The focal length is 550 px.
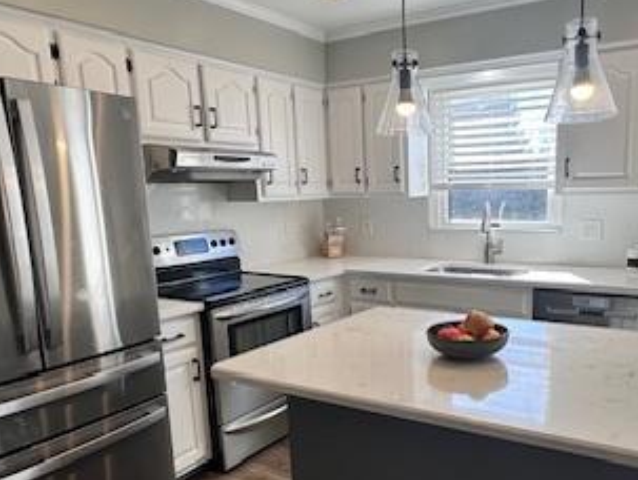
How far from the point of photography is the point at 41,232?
201 cm

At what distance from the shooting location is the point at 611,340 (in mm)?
1807

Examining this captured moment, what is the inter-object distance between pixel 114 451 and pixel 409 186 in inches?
94.7

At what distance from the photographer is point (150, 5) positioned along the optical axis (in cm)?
307

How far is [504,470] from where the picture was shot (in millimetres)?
1445

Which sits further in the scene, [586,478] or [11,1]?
[11,1]

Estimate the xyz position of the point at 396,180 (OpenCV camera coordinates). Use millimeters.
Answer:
(562, -390, 3786)

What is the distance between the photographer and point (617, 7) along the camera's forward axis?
9.47 feet

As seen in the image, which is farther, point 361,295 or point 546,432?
point 361,295

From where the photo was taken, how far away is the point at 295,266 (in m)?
3.98

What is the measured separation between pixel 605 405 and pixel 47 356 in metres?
1.80

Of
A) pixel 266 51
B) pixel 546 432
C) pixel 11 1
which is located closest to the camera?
pixel 546 432

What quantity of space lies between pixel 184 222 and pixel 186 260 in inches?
9.5

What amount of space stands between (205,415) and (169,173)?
1.26 metres

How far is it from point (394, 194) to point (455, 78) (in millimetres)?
859

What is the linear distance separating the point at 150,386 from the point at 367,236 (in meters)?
2.30

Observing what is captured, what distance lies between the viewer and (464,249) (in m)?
3.80

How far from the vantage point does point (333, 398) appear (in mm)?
1461

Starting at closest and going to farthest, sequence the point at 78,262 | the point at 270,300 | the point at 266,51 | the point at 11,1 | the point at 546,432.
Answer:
the point at 546,432, the point at 78,262, the point at 11,1, the point at 270,300, the point at 266,51

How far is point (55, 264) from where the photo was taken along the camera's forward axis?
2052mm

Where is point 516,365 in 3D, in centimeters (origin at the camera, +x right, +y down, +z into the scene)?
(63, 40, 162)

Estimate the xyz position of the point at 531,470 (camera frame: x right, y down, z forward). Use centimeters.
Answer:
(59, 64, 140)

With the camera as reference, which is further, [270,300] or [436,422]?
[270,300]
